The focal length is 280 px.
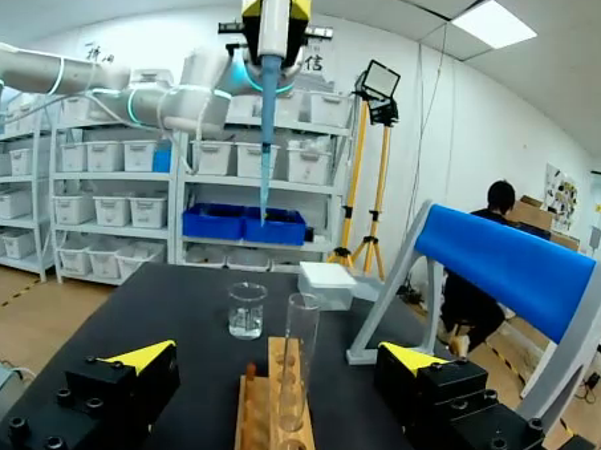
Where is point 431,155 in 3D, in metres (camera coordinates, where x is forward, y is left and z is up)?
(2.522, -1.310, 0.703)

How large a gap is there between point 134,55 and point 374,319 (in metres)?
2.881

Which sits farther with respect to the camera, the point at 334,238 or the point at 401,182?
the point at 401,182

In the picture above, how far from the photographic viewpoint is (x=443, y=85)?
2.405 metres

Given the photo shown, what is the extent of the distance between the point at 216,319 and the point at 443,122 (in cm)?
285.9

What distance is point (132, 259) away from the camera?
5.728 ft

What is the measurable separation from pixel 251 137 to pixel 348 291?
1.862m

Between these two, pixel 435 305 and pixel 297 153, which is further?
pixel 297 153

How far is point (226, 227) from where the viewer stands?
1813 mm

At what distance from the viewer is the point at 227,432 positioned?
0.809 feet

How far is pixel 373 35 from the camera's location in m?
2.212

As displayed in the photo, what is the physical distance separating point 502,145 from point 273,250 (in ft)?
9.622

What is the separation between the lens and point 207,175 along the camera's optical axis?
1.816m

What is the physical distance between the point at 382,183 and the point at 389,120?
0.494 m

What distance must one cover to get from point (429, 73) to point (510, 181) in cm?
164.1

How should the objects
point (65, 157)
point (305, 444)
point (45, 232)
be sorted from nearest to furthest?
point (305, 444) < point (65, 157) < point (45, 232)

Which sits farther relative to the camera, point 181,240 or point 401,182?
point 401,182

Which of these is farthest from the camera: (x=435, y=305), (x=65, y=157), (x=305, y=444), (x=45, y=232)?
(x=45, y=232)

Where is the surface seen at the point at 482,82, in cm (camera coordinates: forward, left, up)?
(245.3, -213.7, 169.3)

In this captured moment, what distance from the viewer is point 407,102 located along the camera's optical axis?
2.382m

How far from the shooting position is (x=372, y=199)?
8.203ft

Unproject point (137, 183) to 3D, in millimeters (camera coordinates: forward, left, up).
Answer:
(2143, 1416, 389)

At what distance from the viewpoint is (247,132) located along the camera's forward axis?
2154mm
